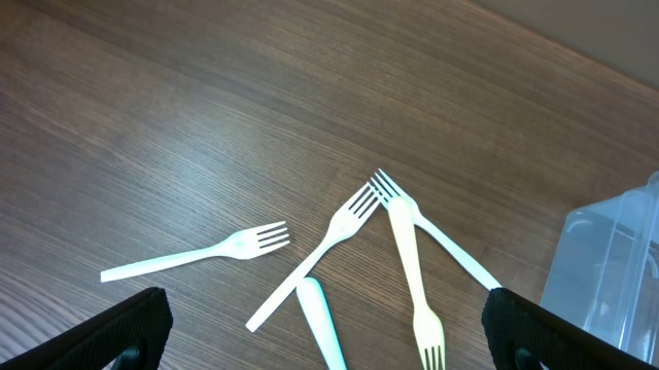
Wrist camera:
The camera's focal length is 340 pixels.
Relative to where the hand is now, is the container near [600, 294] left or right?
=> right
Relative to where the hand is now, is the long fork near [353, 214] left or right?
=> right
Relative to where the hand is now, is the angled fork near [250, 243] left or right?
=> left
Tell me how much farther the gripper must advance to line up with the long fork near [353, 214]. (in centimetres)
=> about 21 centimetres
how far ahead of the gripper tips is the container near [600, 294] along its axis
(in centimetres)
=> about 13 centimetres
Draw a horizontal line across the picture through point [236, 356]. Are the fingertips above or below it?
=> above
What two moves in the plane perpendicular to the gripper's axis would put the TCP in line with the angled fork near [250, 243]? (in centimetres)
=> left 7 centimetres, down 11 centimetres
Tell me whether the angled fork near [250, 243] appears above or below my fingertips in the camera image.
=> above
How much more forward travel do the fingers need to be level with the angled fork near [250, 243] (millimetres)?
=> about 183 millimetres
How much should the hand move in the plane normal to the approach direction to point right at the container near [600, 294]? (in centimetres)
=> right 21 centimetres, down 12 centimetres
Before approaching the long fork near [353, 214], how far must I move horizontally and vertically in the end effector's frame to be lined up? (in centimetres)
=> right 2 centimetres, down 10 centimetres
